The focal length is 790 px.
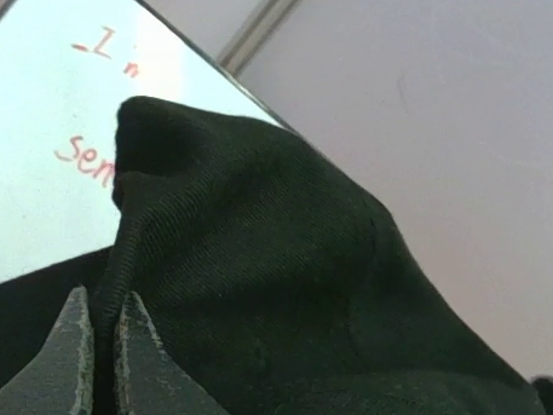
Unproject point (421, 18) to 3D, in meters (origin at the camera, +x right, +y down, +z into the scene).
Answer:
(0.152, -0.206, 0.910)

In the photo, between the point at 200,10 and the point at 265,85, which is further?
the point at 265,85

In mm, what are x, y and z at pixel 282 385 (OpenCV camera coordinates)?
(1, 39, 175)

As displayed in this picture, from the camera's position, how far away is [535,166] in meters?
0.847

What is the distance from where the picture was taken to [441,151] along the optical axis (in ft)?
2.977

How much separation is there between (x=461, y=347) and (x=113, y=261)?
4.01 inches

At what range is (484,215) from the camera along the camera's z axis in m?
0.884

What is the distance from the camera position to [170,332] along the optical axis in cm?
16.0

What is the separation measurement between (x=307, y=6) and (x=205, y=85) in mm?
334

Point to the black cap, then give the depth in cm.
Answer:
[270, 281], 17.5 cm

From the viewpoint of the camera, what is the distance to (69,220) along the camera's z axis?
24.97 inches

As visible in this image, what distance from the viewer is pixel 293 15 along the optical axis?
1.017m

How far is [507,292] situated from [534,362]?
0.074m

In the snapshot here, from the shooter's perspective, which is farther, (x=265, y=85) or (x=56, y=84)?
(x=265, y=85)

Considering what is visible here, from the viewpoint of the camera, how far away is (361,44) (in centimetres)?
96.0

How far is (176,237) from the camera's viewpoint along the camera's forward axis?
161 millimetres
